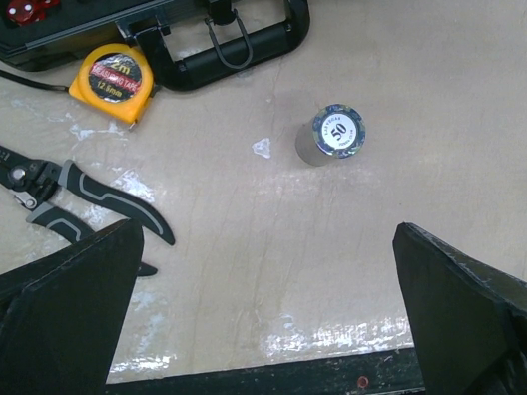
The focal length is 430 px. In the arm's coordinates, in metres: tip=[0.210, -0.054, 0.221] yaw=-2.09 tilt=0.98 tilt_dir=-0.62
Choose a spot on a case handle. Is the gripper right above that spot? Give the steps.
Case handle: at (203, 68)
Going straight down, the gripper lands at: (239, 221)
Gap right in the image: about -0.033 m
Gap up in the image: about 0.122 m
Image right, in the arm's axes = (cos(yaw), sin(yaw)) = (cos(-2.09), sin(-2.09)) = (-0.496, -0.868)
Image up, in the arm's axes = (-sin(yaw), cos(yaw)) = (0.868, -0.496)
Move = gap right * image right + gap up * image up = -0.033 * (-0.496, -0.868) + 0.122 * (0.868, -0.496) = (0.122, -0.032) m
Target = tip + move = (0.210, -0.054) + (0.122, -0.032) = (0.332, -0.086) m
Distance to move = sqrt(0.122^2 + (-0.032)^2) = 0.126 m
Lined up (within 0.02 m)? 0.126 >= 0.02, so no
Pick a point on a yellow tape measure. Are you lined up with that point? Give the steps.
Yellow tape measure: at (114, 81)
Going straight down, the gripper lands at: (239, 221)
Gap right in the image: about -0.101 m
Gap up in the image: about 0.108 m
Image right, in the arm's axes = (cos(yaw), sin(yaw)) = (cos(-2.09), sin(-2.09)) = (-0.496, -0.868)
Image up, in the arm's axes = (-sin(yaw), cos(yaw)) = (0.868, -0.496)
Move = gap right * image right + gap up * image up = -0.101 * (-0.496, -0.868) + 0.108 * (0.868, -0.496) = (0.144, 0.034) m
Target = tip + move = (0.210, -0.054) + (0.144, 0.034) = (0.354, -0.020) m
Distance to move = sqrt(0.144^2 + 0.034^2) = 0.148 m
Lined up (within 0.02 m)? 0.148 >= 0.02, so no
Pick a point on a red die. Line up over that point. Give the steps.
Red die: at (26, 13)
Going straight down, the gripper lands at: (239, 221)
Gap right in the image: about -0.157 m
Gap up in the image: about 0.148 m
Image right, in the arm's axes = (cos(yaw), sin(yaw)) = (cos(-2.09), sin(-2.09)) = (-0.496, -0.868)
Image up, in the arm's axes = (-sin(yaw), cos(yaw)) = (0.868, -0.496)
Move = gap right * image right + gap up * image up = -0.157 * (-0.496, -0.868) + 0.148 * (0.868, -0.496) = (0.206, 0.063) m
Target = tip + move = (0.210, -0.054) + (0.206, 0.063) = (0.416, 0.009) m
Distance to move = sqrt(0.206^2 + 0.063^2) = 0.215 m
Lined up before moving (within 0.02 m)? 0.215 >= 0.02, so no
